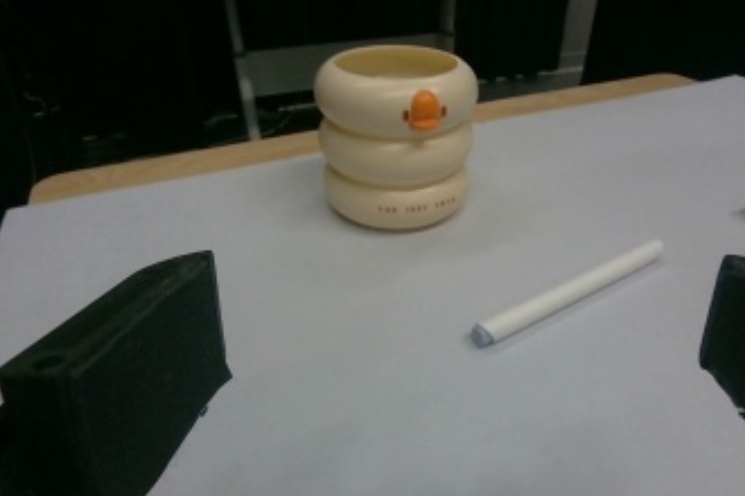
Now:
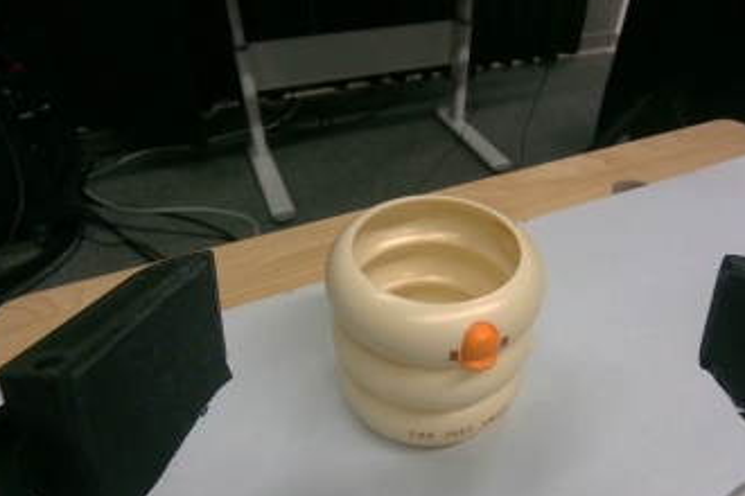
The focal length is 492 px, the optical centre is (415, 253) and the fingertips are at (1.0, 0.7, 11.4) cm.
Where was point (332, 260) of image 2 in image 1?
[317, 72]
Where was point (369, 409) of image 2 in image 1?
[346, 196]
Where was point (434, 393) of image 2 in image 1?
[393, 160]
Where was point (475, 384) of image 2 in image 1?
[426, 157]
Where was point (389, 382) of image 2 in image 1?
[358, 157]
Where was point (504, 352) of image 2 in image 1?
[447, 133]
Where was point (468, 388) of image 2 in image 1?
[420, 161]
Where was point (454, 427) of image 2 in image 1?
[413, 203]
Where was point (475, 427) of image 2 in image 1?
[429, 206]
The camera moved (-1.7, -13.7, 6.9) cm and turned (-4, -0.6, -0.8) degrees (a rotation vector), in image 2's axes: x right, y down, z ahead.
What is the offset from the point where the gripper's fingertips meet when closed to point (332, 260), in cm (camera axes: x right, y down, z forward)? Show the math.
Same point in image 1: (317, 72)
Lens distortion: small
Corrected for the turn = (317, 72) rotated by (4, 0.6, 0.8) degrees = (322, 31)
Shift in y = 31 - 260 = -229 px
Pixels from centre = 31 - 253 = -222 px
Depth = (focal length · move down - pixels from centre · move ahead) / shift = (492 · (-13.7) - (-222) · 6.9) / (-229) = (-6740.4 - (-1531.8)) / (-229) = -5208.6 / (-229) = 22.7 cm
Right of the camera = (x - centre x) · depth / focal length = (332 - 415) · 22.7 / 492 = -3.8 cm
Down from the camera = (y - centre y) · depth / focal length = (260 - 253) · 22.7 / 492 = 0.3 cm
From the fingertips = (right, down, depth) - fingertips = (-3.8, 0.3, 22.7) - (1.0, 0.7, 11.4) = (-4.8, -0.4, 11.3) cm
Is that point where the fingertips would close? no
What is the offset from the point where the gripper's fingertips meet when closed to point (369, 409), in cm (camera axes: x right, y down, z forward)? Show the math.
Same point in image 1: (346, 196)
Lens distortion: small
Corrected for the turn = (346, 196) rotated by (4, 0.6, 0.8) degrees = (352, 160)
Shift in y = 160 - 409 = -249 px
Pixels from centre = 160 - 253 = -93 px
Depth = (focal length · move down - pixels from centre · move ahead) / shift = (492 · (-13.7) - (-93) · 6.9) / (-249) = (-6740.4 - (-641.7)) / (-249) = -6098.7 / (-249) = 24.5 cm
Right of the camera = (x - centre x) · depth / focal length = (369 - 415) · 24.5 / 492 = -2.3 cm
Down from the camera = (y - centre y) · depth / focal length = (409 - 253) · 24.5 / 492 = 7.8 cm
From the fingertips = (right, down, depth) - fingertips = (-2.3, 7.8, 24.5) - (1.0, 0.7, 11.4) = (-3.3, 7.1, 13.1) cm
Is that point where the fingertips would close? no
